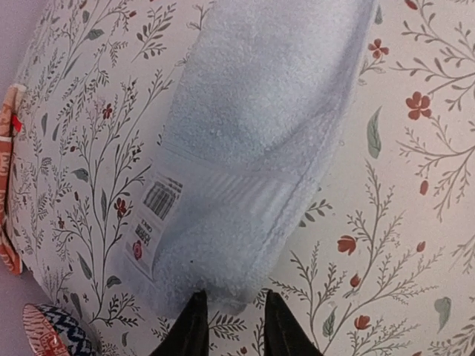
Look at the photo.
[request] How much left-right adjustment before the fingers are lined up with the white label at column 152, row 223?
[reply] 6.3 cm to the left
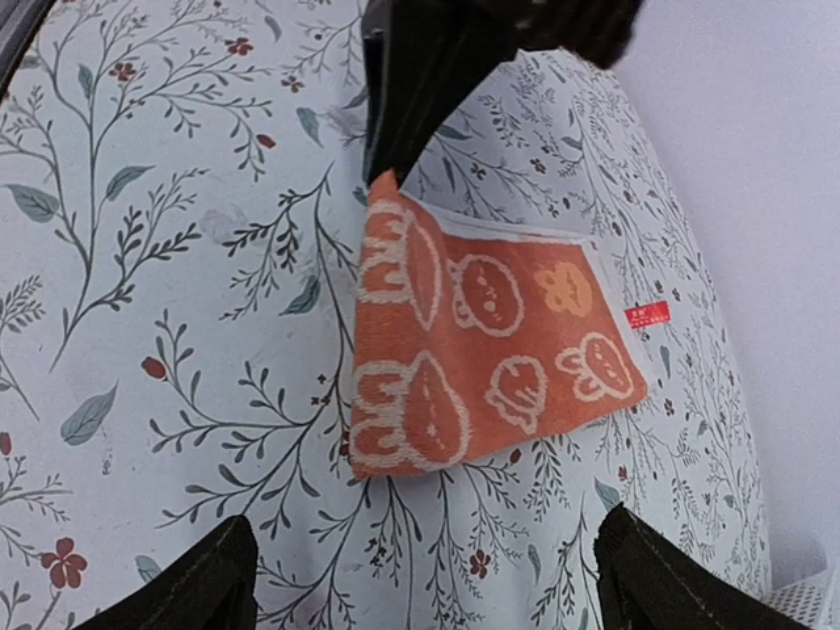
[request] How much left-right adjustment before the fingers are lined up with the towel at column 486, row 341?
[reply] 3.3 cm to the right
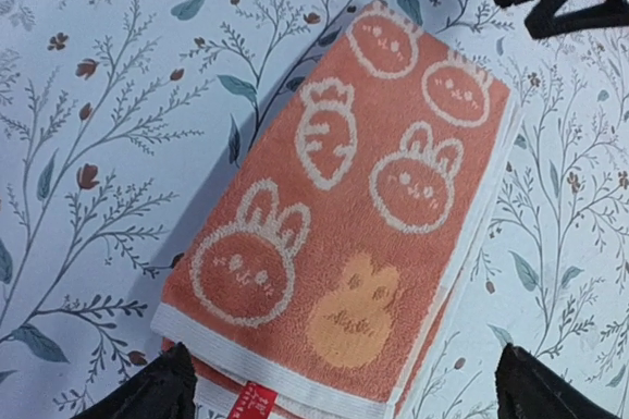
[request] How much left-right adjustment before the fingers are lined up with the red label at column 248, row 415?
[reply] 4.3 cm to the left
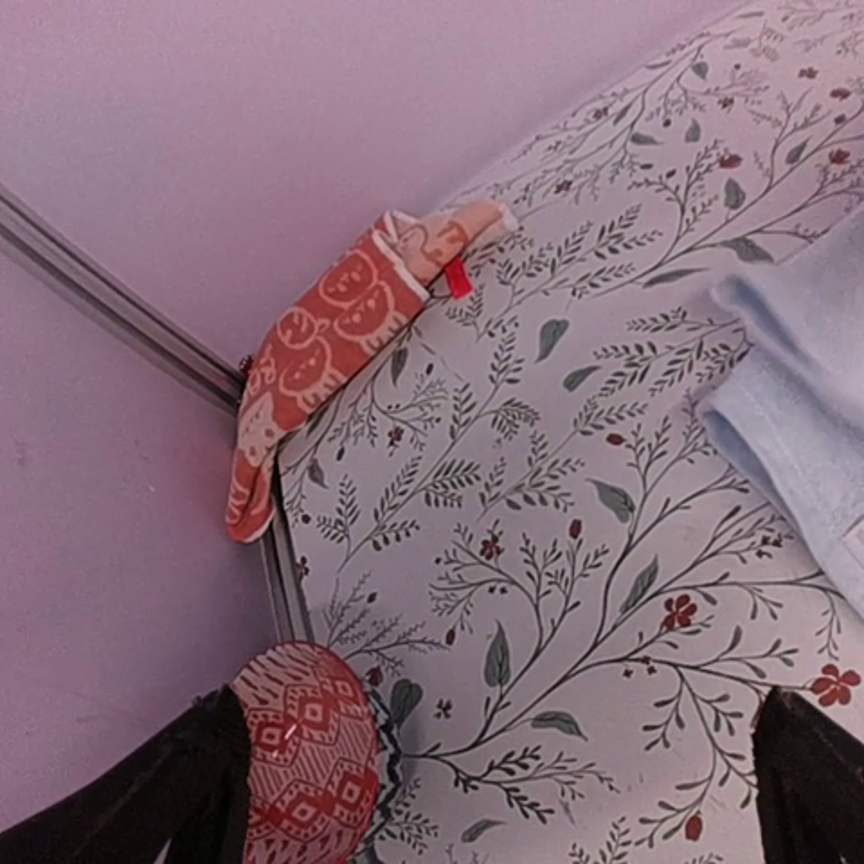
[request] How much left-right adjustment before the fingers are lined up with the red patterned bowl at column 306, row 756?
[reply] 7.7 cm to the left
